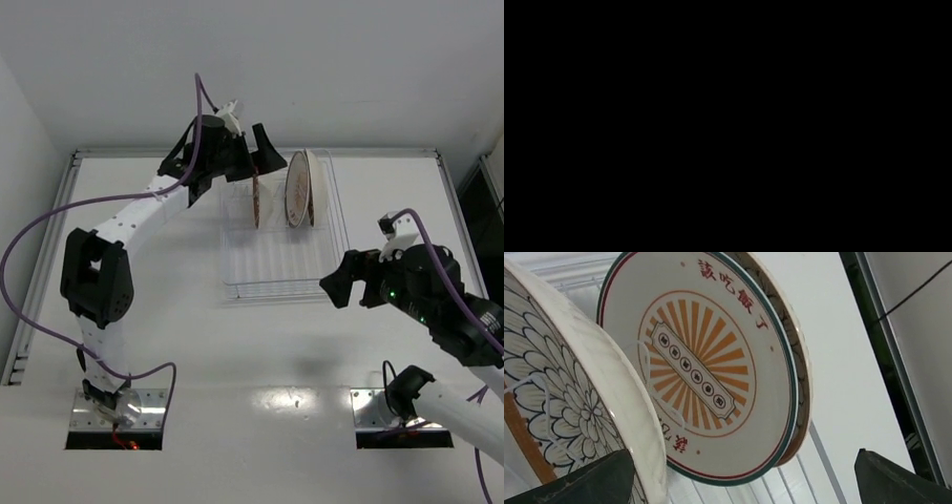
<question>How far from the tips of my gripper is the sunburst plate located at (694, 368) in mm? Number only.</question>
<answer>160</answer>
